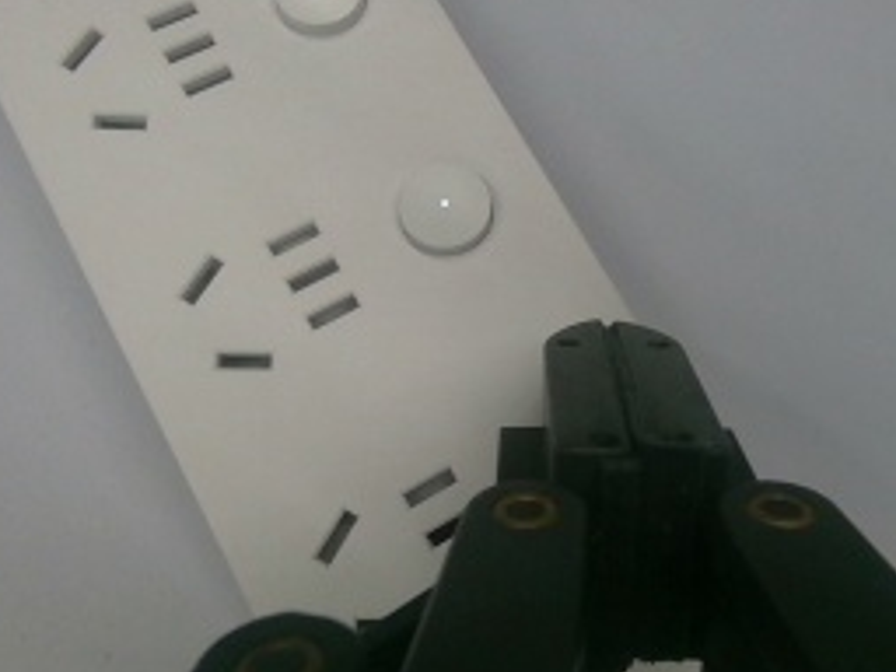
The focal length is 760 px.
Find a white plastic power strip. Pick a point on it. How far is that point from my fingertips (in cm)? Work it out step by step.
Where the fingertips would meet: at (580, 383), depth ≈ 11.2 cm
White plastic power strip: at (337, 260), depth ≈ 11.3 cm
Forward = object depth - fingertip depth = 11.3 - 11.2 = 0.1 cm
Right of the fingertips ≈ -3.6 cm
Down from the fingertips ≈ -1.8 cm
Straight-line distance = √(forward² + right² + down²) = √(0.1² + (-3.6)² + (-1.8)²) = 4.0 cm
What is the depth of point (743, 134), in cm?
16.1
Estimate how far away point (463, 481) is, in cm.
10.7
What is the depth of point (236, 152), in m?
0.115
